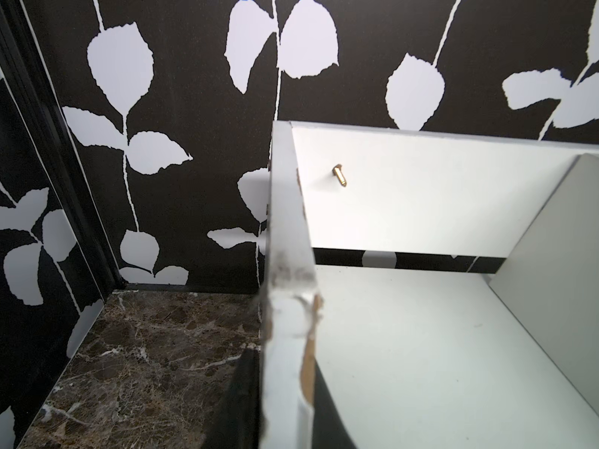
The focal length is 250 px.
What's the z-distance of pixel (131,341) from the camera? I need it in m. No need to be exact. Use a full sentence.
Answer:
Looking through the camera, pixel (131,341) is about 0.39m away.
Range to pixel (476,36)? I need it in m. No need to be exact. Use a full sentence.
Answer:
The camera sees pixel (476,36) at a depth of 0.32m.
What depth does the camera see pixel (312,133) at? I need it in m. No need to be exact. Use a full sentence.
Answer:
In this image, the depth of pixel (312,133) is roughly 0.14m.
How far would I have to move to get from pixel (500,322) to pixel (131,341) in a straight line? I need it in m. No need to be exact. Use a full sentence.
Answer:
A string stretched from pixel (500,322) to pixel (131,341) would measure 0.48m.
